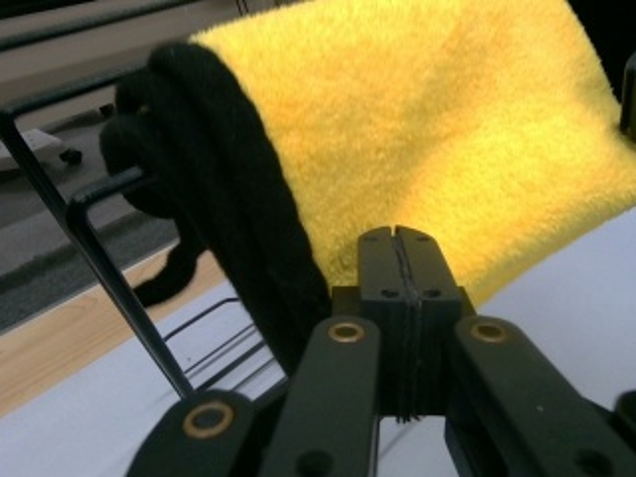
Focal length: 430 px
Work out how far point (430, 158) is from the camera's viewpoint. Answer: 11.1 centimeters
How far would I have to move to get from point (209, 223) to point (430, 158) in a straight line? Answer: 5.8 centimeters
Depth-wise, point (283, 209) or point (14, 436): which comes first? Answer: point (283, 209)
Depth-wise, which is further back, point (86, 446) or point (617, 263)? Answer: point (617, 263)
